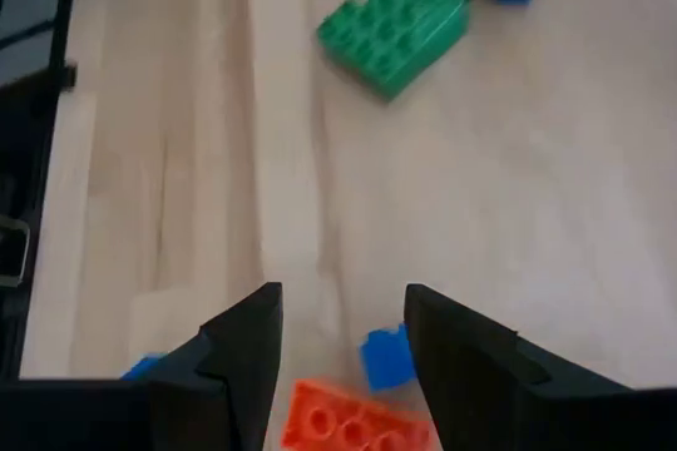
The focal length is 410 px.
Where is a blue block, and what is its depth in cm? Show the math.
Position in the image: (384, 357)
Endpoints: (380, 330), (394, 387)
Size in the image = √((394 - 380)² + (387 - 330)²) = 59 px
Physical size ≈ 2.4 cm
Distance from the camera = focal length × physical size / size in the image = 410 × 2.4 / 59 = 16.7 cm
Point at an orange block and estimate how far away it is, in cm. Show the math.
Position in the image: (349, 417)
Endpoints: (288, 414), (415, 414)
Size in the image = 415 - 288 = 127 px
Physical size ≈ 5.2 cm
Distance from the camera = focal length × physical size / size in the image = 410 × 5.2 / 127 = 16.8 cm
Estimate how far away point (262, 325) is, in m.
0.077
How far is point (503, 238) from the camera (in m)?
0.199
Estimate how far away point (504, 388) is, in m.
0.063
